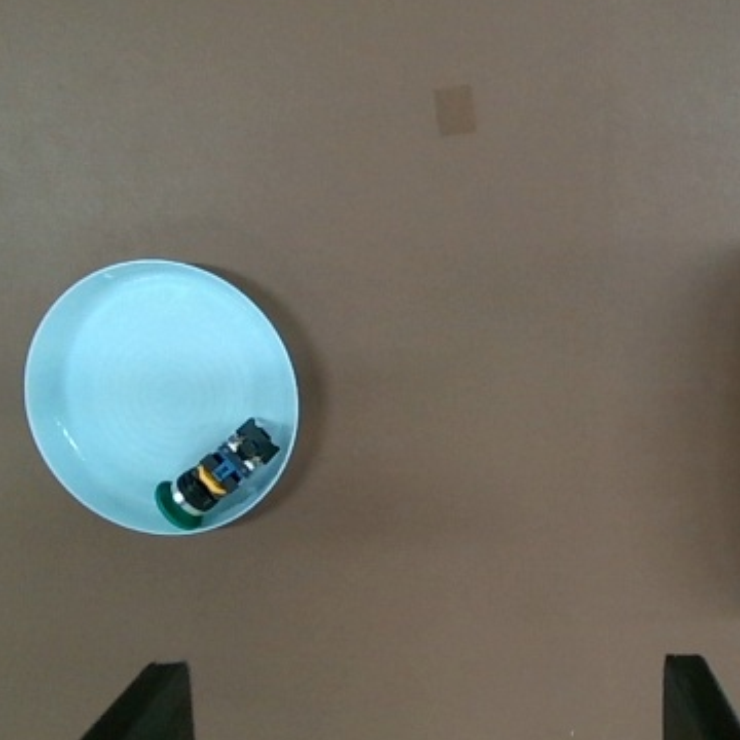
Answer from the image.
Question: Estimate how far from the lens the blue plate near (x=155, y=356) is.
Answer: 538 millimetres

Question: Vertical misalignment, gripper frame, to the blue plate: how much and which way?
Answer: 39 millimetres up

Question: side-to-side offset of the blue plate from fingertips
Answer: 212 millimetres left

